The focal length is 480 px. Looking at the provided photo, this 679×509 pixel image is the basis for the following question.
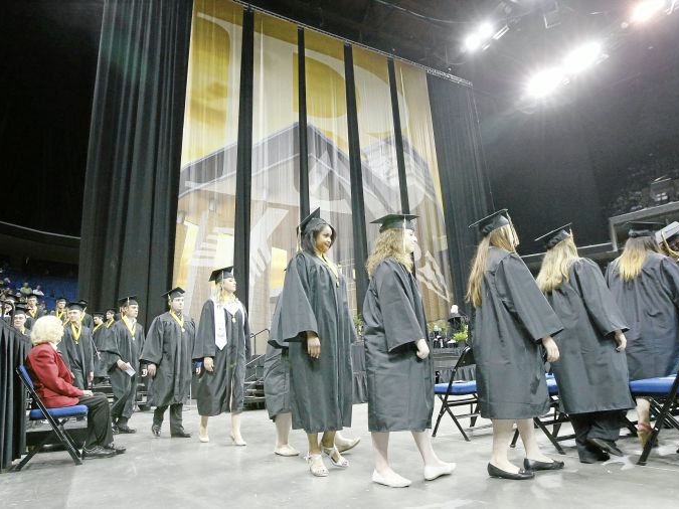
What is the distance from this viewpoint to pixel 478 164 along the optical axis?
47.7 feet

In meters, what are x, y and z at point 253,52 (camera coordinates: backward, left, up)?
(-11.51, 2.06, 4.86)

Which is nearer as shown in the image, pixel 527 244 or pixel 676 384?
pixel 676 384

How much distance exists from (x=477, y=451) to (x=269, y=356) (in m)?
1.84

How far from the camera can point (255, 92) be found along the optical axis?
11.3 m

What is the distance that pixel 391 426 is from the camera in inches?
96.5

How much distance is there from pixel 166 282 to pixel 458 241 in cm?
823

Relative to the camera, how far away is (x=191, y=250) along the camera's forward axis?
9.51 metres

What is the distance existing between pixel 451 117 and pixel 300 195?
607 centimetres

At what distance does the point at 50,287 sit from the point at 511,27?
15.7 metres

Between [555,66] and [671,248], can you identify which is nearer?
[671,248]

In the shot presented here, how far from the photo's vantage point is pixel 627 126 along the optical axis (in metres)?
13.9

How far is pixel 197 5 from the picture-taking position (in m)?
10.8

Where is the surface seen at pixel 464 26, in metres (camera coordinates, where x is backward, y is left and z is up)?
(-12.09, -3.19, 5.82)

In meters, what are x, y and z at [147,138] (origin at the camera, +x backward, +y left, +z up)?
(-9.53, 3.81, 2.31)

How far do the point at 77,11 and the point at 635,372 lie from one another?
13185mm

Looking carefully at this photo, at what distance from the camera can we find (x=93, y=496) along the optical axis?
2693 mm

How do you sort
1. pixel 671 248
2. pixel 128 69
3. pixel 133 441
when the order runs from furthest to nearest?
pixel 128 69 → pixel 133 441 → pixel 671 248

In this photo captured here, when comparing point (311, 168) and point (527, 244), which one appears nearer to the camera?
point (311, 168)

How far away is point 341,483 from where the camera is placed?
8.70 feet

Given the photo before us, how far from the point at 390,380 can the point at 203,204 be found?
321 inches

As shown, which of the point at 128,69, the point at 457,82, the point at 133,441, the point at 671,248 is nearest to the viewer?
the point at 671,248

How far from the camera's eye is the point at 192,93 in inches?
406
